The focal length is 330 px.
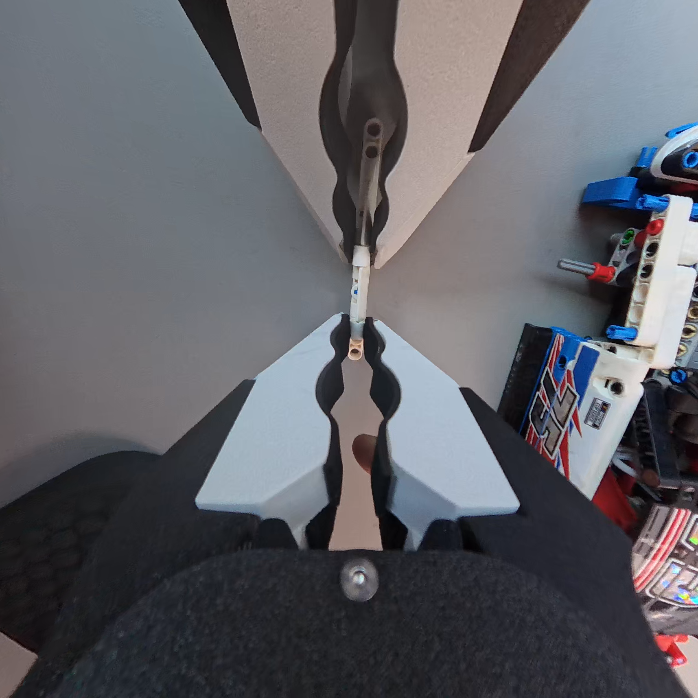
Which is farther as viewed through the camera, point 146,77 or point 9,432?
point 9,432

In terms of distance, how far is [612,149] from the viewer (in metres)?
0.135

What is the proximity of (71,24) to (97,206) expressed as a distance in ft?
0.211

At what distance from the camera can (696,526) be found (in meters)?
0.114

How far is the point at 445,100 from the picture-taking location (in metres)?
0.081

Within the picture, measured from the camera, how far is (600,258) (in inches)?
5.92

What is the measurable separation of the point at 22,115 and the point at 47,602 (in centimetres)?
27.1

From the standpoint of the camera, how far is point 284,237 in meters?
0.154

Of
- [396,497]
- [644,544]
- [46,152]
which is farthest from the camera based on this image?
[46,152]

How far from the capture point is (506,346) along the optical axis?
0.167 m

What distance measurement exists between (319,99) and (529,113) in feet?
0.328

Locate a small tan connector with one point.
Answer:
(355, 345)

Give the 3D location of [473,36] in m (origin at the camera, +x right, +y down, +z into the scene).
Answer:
(0.027, -0.067, 0.070)

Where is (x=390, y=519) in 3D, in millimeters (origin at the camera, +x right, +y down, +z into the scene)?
(27, 107, 205)

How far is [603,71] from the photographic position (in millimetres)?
127

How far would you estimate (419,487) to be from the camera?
6.6cm

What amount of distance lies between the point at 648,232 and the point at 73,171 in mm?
237

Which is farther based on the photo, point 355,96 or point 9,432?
point 9,432
